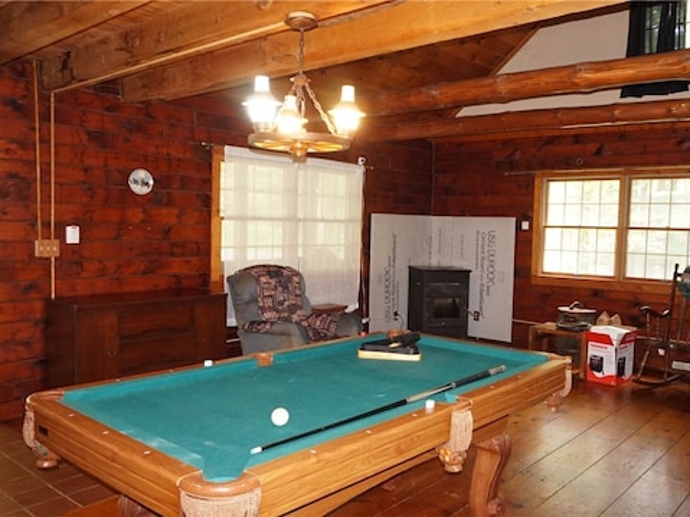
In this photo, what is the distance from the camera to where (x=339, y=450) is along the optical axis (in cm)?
187

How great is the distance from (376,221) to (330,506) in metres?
5.31

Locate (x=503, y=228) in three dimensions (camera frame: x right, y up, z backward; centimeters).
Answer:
(193, 37, -737)

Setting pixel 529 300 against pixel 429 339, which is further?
pixel 529 300

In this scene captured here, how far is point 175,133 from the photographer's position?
5388 mm

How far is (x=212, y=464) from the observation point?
1.76 m

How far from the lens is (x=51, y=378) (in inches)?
182

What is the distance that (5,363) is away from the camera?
456cm

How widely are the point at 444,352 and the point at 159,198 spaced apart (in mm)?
2978

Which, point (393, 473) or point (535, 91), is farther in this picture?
point (535, 91)

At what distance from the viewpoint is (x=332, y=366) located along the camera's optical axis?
3093 mm

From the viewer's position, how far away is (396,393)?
254cm

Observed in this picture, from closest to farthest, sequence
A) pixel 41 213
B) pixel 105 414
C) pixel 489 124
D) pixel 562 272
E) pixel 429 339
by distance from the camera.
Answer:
1. pixel 105 414
2. pixel 429 339
3. pixel 41 213
4. pixel 489 124
5. pixel 562 272

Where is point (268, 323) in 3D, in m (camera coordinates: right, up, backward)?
(-0.60, -0.52, -4.94)

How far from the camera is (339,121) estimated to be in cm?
312

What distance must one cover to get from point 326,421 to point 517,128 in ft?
14.5

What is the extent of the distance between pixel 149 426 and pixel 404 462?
897mm

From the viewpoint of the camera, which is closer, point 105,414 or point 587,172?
point 105,414

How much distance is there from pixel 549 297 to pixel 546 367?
4312 mm

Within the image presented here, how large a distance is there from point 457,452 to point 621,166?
5141 mm

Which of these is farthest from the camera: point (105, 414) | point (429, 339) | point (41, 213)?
point (41, 213)

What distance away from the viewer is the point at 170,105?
5.36 m

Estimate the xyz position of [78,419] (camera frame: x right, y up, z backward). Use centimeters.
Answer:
(-88, -54, -212)
